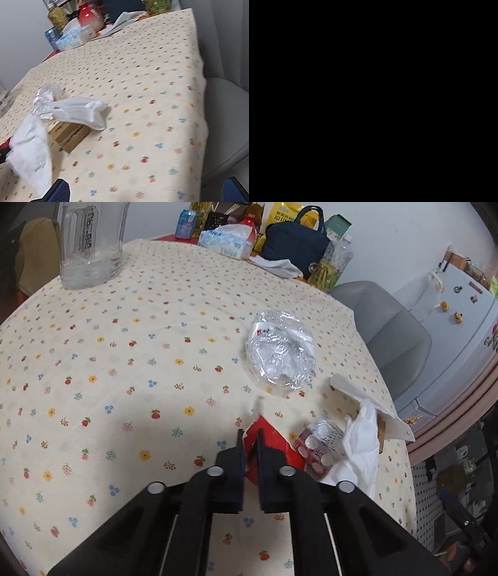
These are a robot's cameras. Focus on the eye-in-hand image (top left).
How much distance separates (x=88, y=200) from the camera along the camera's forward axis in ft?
0.569

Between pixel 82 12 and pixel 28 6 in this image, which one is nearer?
pixel 82 12

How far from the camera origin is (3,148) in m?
0.269

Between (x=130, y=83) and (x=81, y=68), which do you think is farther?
(x=81, y=68)

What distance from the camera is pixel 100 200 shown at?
16.9cm

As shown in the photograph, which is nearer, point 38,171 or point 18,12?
point 38,171

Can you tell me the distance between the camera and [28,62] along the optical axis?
140.1 cm

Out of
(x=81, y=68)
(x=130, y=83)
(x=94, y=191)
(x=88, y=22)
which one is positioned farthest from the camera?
(x=88, y=22)

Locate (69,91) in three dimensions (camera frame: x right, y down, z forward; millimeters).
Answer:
(-115, -21, 399)

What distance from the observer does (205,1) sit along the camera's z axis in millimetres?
598

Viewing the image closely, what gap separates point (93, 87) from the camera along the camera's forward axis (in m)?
0.363

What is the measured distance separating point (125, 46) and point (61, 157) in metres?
0.324

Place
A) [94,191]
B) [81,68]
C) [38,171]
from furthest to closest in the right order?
[81,68]
[38,171]
[94,191]

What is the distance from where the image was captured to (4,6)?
1127 mm

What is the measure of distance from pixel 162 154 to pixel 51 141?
183 millimetres

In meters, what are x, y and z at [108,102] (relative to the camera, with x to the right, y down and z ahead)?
(-0.024, 0.002, 0.297)

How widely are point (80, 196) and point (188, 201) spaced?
11.0cm

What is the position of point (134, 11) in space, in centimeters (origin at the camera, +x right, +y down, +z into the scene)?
(3.0, -34.2, 68.5)

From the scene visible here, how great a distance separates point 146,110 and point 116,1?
600 millimetres

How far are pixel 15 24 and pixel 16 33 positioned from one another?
78 millimetres

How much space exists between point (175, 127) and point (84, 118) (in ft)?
0.361

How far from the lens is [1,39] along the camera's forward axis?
1317 millimetres

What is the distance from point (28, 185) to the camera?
230 millimetres
